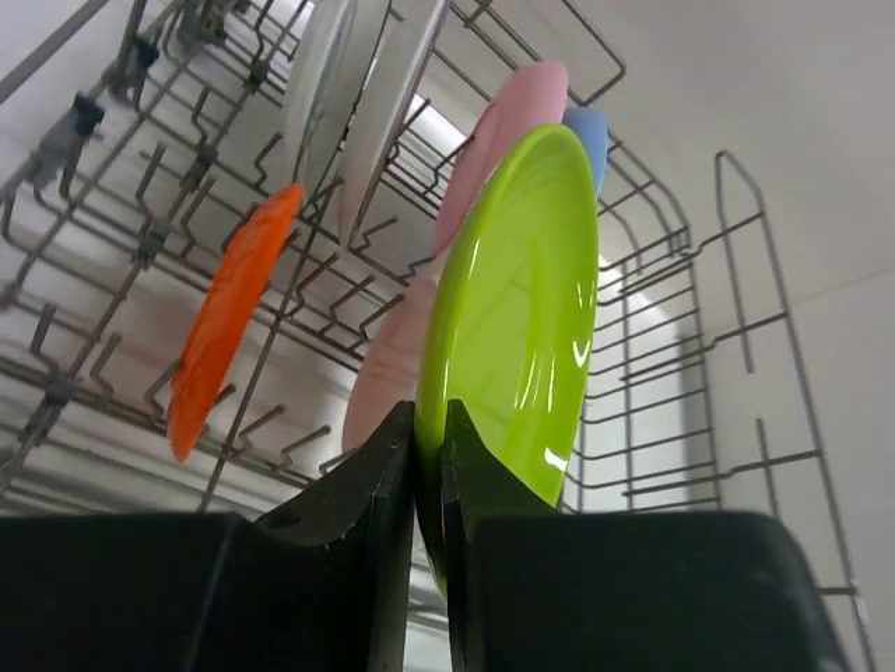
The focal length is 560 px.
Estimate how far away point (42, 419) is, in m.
0.267
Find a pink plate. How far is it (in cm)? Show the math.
Position in the image: (529, 101)
Edges: (442, 204), (564, 65)
Apparent span = sqrt((564 - 442)^2 + (204 - 65)^2) = 185 px
Physical span: about 13.0 cm
Distance = focal length * physical span / apparent span = 560 * 13.0 / 185 = 39.4 cm
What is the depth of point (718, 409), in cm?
78.9
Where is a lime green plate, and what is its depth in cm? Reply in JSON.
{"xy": [511, 325], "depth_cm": 20.9}
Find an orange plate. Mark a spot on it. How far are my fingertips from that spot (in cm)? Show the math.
Where the fingertips would meet: at (430, 412), depth: about 14.9 cm
Orange plate: at (246, 265), depth: about 23.1 cm
Ahead = object depth - fingertip depth = 23.1 - 14.9 = 8.2 cm
Right of the fingertips: about -8.0 cm
Down from the fingertips: about -5.1 cm
Straight-line distance = sqrt(ahead^2 + right^2 + down^2) = sqrt(8.2^2 + (-8.0)^2 + (-5.1)^2) = 12.5 cm
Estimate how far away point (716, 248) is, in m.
0.730
